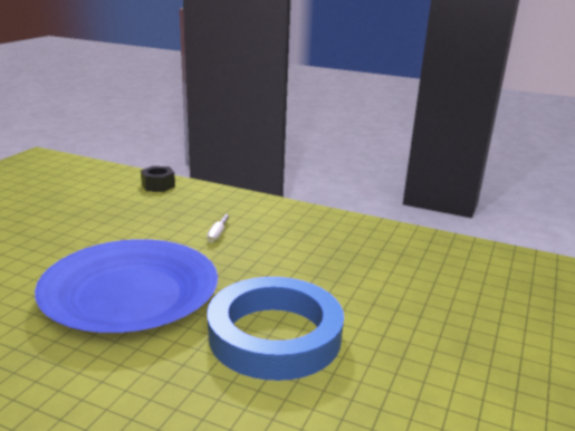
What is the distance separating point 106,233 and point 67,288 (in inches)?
4.99

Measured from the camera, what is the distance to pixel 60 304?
0.49 meters

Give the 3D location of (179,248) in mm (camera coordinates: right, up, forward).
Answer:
(-106, -32, 573)

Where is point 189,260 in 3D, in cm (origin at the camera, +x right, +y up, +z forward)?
(-9.3, -4.3, 55.8)

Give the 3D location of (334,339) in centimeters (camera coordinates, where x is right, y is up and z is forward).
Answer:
(3.5, -9.4, 44.3)

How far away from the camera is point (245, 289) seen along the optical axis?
1.628ft

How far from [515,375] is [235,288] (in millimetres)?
230

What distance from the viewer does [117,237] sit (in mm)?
626

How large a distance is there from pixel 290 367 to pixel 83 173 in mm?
486

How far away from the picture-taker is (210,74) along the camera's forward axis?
219.2 cm

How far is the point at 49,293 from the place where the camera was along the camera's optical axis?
1.627 feet

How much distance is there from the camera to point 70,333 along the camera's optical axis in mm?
470

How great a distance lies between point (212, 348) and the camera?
0.45m

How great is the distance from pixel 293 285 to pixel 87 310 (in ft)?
0.58

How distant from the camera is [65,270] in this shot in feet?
1.74

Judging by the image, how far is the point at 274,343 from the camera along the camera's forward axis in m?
0.43
